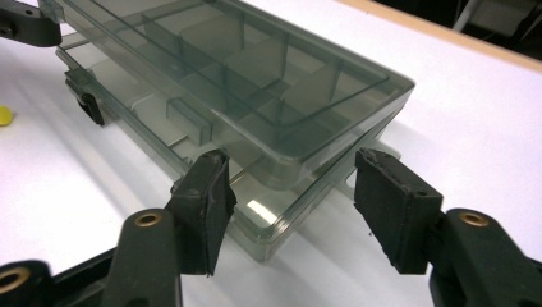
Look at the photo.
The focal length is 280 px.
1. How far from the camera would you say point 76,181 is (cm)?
Looks like 16.0 centimeters.
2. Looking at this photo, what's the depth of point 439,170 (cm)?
The camera is 18.4 centimeters from point 439,170.
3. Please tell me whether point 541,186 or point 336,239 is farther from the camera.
Point 541,186 is farther.
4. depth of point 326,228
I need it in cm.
It's about 15.2 centimeters away.
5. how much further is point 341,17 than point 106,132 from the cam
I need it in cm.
Roughly 14.7 centimeters farther from the camera.
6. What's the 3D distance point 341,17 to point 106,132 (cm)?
28.7 centimeters or so.
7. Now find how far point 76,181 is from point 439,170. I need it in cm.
Roughly 22.7 centimeters in a straight line.
